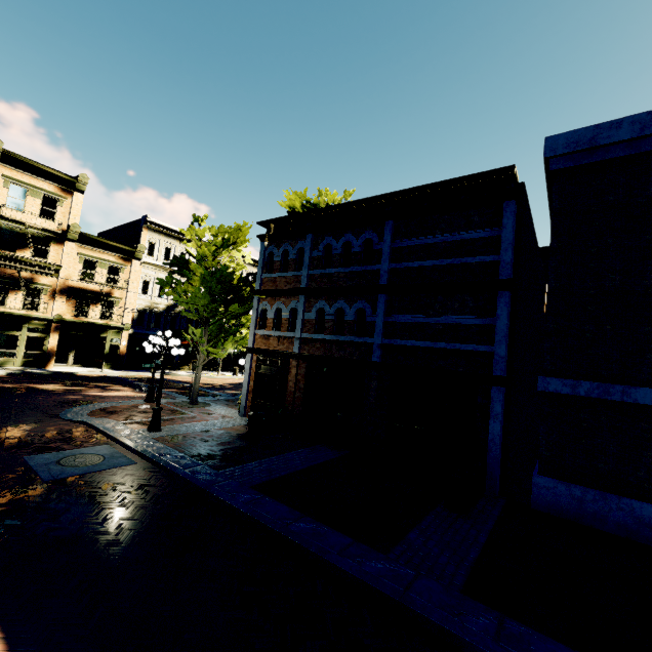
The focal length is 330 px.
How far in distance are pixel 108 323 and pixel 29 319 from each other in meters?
5.27

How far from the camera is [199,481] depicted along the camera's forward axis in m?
8.13

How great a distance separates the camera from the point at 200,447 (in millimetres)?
10787

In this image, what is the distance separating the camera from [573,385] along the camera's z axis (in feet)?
28.3

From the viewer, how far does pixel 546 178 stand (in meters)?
10.6

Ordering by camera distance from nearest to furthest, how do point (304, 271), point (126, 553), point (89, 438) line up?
point (126, 553)
point (89, 438)
point (304, 271)

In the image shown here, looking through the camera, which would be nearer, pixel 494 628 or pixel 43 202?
pixel 494 628

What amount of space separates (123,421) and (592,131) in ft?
59.1

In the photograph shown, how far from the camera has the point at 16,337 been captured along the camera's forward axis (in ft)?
77.9

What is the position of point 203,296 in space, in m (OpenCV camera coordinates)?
(-6.20, -1.49, 16.59)

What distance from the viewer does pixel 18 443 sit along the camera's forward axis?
9749mm

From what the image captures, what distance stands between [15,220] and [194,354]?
59.3 ft

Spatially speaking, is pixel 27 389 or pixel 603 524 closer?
pixel 603 524

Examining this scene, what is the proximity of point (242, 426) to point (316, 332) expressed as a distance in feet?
16.8

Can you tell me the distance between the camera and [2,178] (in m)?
22.8

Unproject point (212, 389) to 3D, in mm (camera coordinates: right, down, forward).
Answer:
(-8594, 4777, 24884)

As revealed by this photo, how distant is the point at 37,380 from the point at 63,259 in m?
10.4

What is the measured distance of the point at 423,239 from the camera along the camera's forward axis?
1163 cm

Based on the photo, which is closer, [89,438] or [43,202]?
[89,438]

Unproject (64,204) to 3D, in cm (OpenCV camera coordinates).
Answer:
(-2053, -953, 2566)

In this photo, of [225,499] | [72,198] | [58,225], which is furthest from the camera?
[72,198]

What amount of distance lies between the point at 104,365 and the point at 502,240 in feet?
102

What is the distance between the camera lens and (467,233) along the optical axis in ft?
35.3
